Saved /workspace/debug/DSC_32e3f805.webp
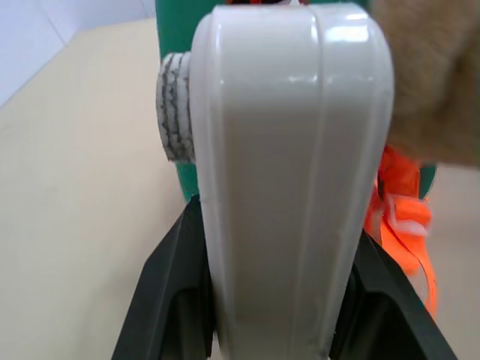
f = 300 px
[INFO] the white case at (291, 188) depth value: 5 cm.
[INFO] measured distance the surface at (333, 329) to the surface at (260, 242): 3 cm.
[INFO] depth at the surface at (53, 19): 61 cm.
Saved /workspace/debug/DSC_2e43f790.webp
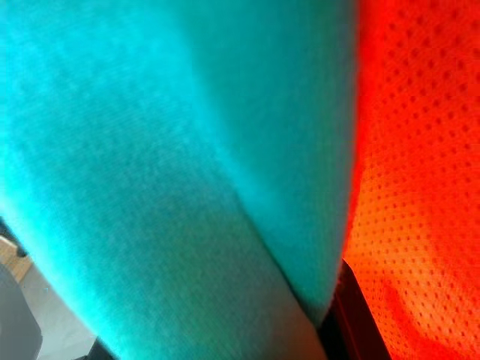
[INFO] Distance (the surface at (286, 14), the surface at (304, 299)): 5 cm.
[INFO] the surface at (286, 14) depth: 5 cm.
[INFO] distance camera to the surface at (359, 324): 6 cm.
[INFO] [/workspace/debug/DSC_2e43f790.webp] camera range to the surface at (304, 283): 6 cm.
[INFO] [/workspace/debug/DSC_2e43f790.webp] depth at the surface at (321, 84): 6 cm.
